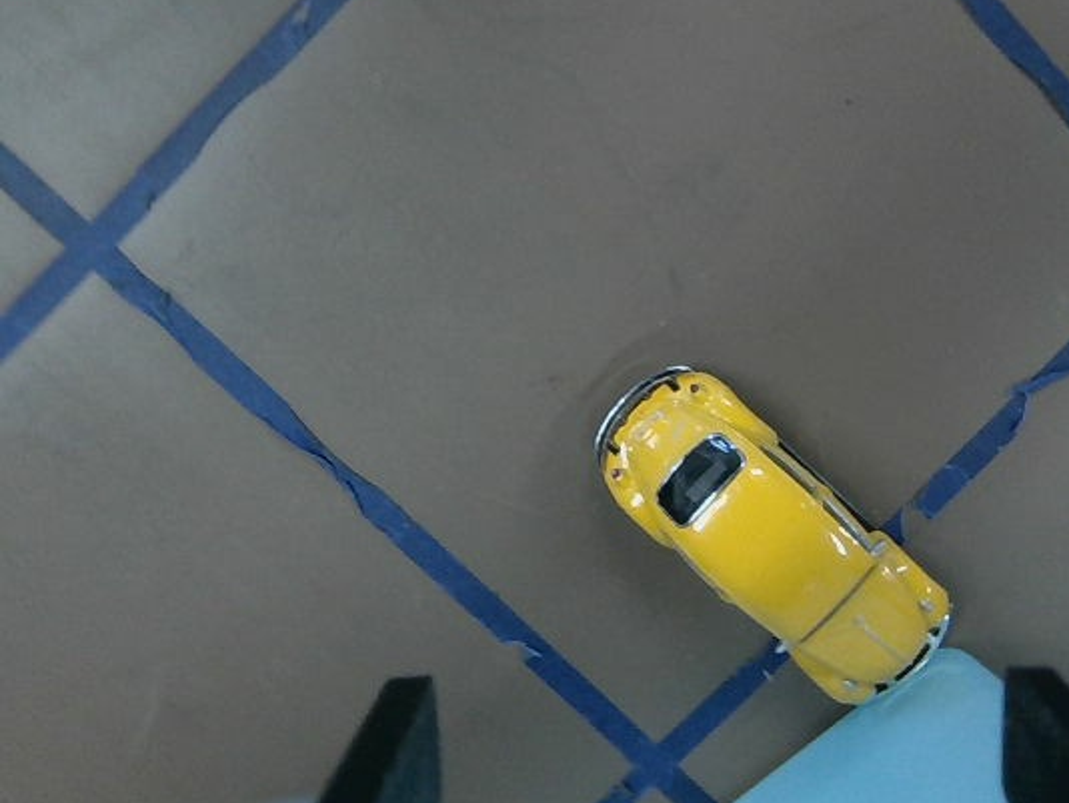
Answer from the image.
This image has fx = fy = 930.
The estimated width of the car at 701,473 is 1.7 inches.
